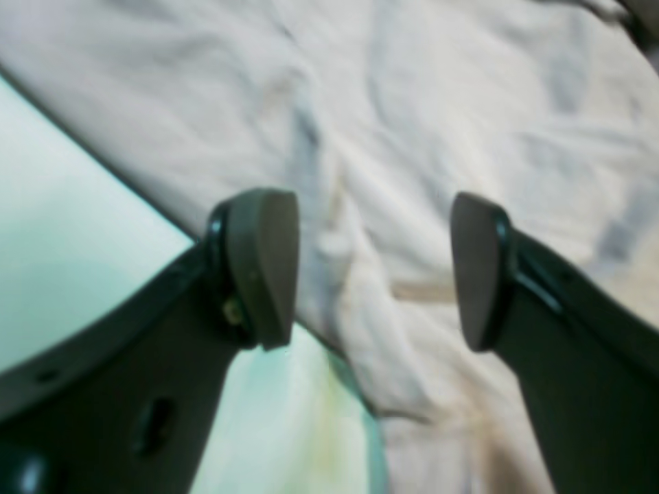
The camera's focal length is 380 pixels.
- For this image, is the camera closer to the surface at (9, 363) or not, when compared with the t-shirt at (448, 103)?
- Yes.
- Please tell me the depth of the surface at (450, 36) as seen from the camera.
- About 21.4 centimeters.
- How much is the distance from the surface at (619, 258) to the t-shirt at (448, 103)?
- About 11.8 centimeters.
